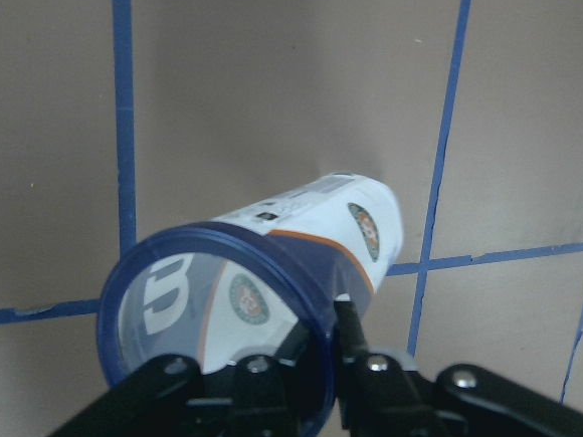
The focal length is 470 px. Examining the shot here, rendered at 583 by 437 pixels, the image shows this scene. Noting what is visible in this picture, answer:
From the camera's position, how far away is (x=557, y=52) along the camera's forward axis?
1.317 feet

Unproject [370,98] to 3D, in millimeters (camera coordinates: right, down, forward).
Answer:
(57, -86, 336)

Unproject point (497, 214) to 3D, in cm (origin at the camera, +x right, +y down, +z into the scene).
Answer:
(18.6, -0.4, 42.4)

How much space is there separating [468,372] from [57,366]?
27.1 cm

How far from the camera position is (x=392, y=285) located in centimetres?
39.5

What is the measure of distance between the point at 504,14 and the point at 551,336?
344 mm

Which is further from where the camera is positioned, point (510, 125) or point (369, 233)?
point (510, 125)

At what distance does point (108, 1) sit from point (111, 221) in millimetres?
124

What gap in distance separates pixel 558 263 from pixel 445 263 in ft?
0.511

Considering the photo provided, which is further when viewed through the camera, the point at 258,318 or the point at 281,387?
the point at 258,318

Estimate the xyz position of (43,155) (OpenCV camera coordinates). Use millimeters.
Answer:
(-137, -35, 259)

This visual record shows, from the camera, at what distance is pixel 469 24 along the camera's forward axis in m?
0.355

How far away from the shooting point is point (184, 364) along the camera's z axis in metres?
0.113

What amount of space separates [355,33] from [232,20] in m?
0.087

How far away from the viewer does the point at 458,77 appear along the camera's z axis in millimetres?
364

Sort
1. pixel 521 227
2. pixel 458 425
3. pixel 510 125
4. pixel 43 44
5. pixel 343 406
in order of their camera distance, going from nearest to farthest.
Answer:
pixel 458 425, pixel 343 406, pixel 43 44, pixel 510 125, pixel 521 227

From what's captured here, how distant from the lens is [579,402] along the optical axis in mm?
577

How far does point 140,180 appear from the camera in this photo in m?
0.284

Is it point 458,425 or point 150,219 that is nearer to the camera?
point 458,425

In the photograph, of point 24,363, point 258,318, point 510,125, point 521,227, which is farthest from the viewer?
point 521,227

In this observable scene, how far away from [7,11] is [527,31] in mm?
369

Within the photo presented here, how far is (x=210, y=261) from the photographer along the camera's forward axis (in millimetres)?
187

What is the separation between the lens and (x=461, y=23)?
1.155 feet
